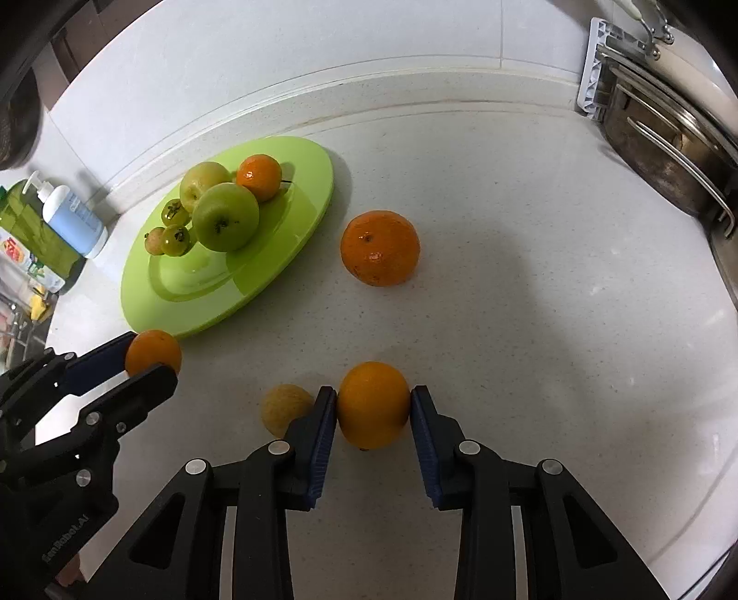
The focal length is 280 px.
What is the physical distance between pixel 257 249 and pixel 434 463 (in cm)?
17.3

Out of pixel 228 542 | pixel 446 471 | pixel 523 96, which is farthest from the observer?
pixel 523 96

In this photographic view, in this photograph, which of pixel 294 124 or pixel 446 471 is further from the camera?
pixel 294 124

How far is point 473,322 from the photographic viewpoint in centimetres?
14.7

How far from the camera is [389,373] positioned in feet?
0.378

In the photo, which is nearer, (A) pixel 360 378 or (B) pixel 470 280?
(A) pixel 360 378

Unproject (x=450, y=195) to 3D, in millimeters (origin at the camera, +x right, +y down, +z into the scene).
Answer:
(57, -89, 189)

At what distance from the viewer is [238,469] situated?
7.1 cm

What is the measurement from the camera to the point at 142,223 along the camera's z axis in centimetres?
26.0

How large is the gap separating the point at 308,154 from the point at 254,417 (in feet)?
0.669

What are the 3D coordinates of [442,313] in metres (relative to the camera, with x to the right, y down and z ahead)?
(0.038, -0.002, 0.151)

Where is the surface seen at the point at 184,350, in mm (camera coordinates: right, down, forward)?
(-132, 23, 166)

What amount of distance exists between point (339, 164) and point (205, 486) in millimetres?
245

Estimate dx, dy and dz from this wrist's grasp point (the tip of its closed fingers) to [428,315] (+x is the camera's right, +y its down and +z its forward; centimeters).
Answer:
(2.9, -3.8, 2.3)

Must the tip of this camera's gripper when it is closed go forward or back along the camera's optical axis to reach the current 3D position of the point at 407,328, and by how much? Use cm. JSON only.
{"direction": "forward", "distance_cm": 2.1}

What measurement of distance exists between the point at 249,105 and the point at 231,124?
31 mm

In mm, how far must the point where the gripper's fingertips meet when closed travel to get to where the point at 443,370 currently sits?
36

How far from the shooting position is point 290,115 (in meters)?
0.258

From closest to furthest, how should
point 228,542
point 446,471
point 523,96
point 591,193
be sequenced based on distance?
point 446,471 < point 228,542 < point 591,193 < point 523,96

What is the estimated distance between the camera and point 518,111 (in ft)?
0.799

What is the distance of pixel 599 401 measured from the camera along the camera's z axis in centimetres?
11.5

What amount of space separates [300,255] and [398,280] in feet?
0.245

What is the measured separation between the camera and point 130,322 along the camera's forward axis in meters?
0.164

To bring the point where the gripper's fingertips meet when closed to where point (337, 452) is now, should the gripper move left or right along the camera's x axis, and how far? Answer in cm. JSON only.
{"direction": "left", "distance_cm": 1.8}

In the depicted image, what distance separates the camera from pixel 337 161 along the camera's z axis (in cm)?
22.6

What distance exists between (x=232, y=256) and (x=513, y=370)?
0.197 metres

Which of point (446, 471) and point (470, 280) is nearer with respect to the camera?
point (446, 471)
